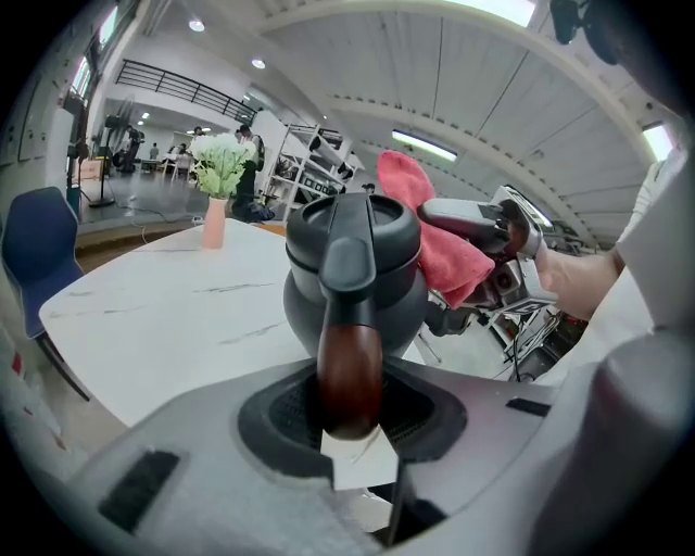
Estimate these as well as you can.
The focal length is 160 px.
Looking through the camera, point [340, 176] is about 345.6 cm away.
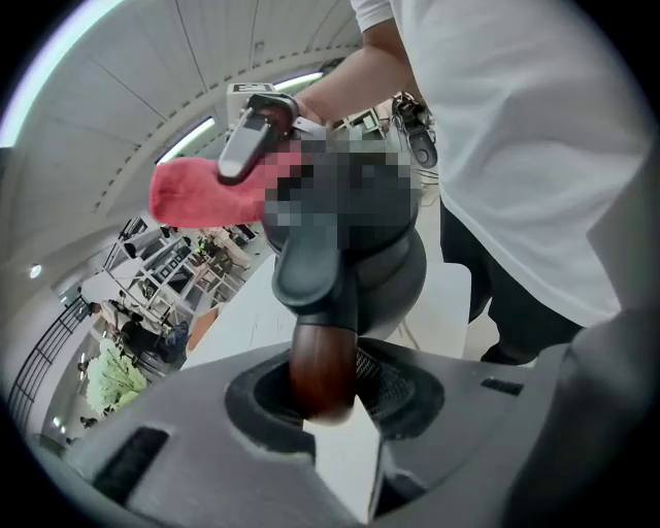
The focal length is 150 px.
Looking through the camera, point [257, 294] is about 49.4 cm away.
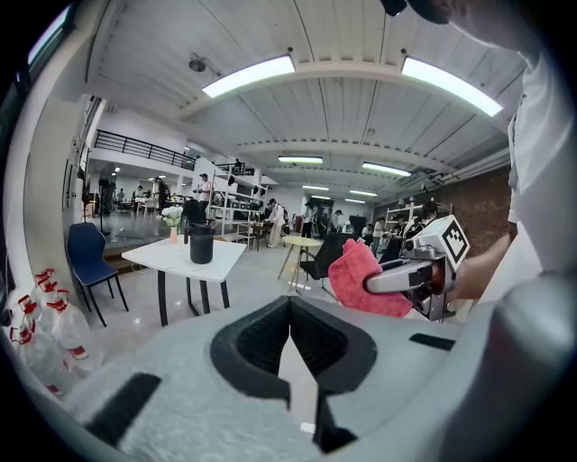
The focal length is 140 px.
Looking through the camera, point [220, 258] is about 83.1 cm away.
